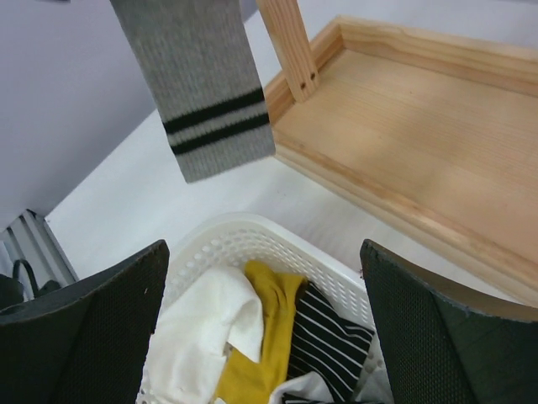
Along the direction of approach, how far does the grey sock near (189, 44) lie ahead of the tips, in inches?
around 5.0 in
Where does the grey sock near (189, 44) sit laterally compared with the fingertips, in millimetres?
left: 46 mm
